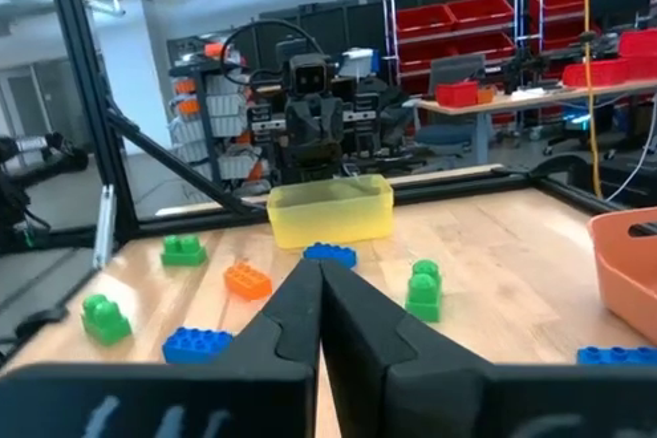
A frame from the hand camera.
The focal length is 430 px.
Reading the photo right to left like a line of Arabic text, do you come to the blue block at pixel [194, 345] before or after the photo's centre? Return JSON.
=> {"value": "after"}
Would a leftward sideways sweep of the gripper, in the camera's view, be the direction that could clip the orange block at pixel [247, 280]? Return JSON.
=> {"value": "yes"}
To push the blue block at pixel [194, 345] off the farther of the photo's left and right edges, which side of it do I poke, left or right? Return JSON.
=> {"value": "left"}
